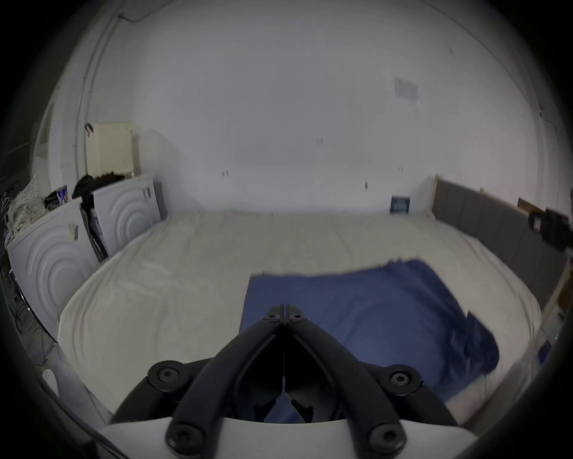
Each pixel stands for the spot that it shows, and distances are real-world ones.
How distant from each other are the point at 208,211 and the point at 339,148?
0.98 m

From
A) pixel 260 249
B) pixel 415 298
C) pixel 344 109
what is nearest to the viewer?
pixel 415 298

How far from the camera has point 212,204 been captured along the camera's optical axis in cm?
120.3

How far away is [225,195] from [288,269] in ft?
2.87

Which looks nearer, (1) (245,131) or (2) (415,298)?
(2) (415,298)

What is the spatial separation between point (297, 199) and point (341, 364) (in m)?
1.13

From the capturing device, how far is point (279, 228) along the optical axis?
831 mm

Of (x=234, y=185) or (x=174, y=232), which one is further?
(x=234, y=185)

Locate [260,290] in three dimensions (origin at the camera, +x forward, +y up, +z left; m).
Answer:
(0.438, -0.164, 0.070)

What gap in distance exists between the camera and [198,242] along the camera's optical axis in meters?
0.69

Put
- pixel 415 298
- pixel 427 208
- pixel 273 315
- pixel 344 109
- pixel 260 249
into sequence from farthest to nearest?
pixel 427 208, pixel 344 109, pixel 260 249, pixel 415 298, pixel 273 315

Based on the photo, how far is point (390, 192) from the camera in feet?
3.52

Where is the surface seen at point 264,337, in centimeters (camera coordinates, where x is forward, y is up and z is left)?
(7.1, -5.1, 1.1)

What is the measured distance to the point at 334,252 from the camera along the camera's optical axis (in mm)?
608

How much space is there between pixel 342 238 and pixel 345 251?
0.11m

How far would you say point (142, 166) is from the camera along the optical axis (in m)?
1.09

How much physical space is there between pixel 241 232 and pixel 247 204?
45.0 centimetres

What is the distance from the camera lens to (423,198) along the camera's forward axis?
1.06 metres

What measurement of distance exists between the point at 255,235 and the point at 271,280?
32.0 cm

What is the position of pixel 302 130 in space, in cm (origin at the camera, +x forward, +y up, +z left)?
(96.1, 63.4, -9.8)

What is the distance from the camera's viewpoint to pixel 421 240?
26.01 inches

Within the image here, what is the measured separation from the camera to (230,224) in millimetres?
872

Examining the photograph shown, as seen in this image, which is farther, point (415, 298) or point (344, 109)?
point (344, 109)
